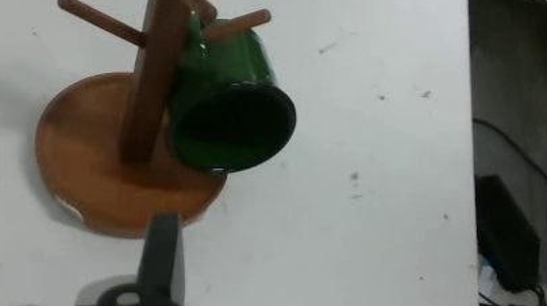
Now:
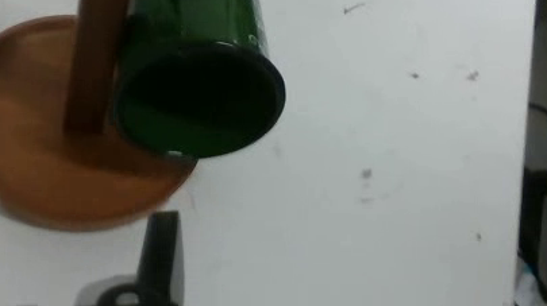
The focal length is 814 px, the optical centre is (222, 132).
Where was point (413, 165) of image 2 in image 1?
[389, 167]
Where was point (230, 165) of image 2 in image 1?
[248, 178]
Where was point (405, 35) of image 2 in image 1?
[370, 67]
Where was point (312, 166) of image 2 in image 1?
[311, 174]
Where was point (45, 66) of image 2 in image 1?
[99, 114]
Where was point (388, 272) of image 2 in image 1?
[380, 251]
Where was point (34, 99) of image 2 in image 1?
[95, 139]
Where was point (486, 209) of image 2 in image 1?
[449, 197]
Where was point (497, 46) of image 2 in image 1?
[442, 69]
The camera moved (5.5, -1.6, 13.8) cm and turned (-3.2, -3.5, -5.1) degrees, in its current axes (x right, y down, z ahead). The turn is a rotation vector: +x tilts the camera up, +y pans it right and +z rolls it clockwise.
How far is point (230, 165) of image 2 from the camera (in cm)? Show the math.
In image 1: (248, 178)
Lens distortion: small
Without the rotation = (248, 178) rotated by (3.2, 3.5, 5.1) degrees = (296, 137)
Parallax in x = 296 - 230 = 66 px
Pixels from centre = 296 - 222 = 74 px
Depth = (focal length * move right - pixels from centre * move ahead) / parallax = (814 * 5.5 - 74 * 13.8) / 66 = (4477 - 1021.2) / 66 = 3455.8 / 66 = 52.4 cm
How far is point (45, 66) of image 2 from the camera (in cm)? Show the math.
In image 1: (99, 114)
Lens distortion: small
Without the rotation = (99, 114) rotated by (3.2, 3.5, 5.1) degrees = (153, 60)
Parallax in x = 153 - 45 = 108 px
Pixels from centre = 153 - 222 = -69 px
Depth = (focal length * move right - pixels from centre * move ahead) / parallax = (814 * 5.5 - (-69) * 13.8) / 108 = (4477 - (-952.2)) / 108 = 5429.2 / 108 = 50.3 cm
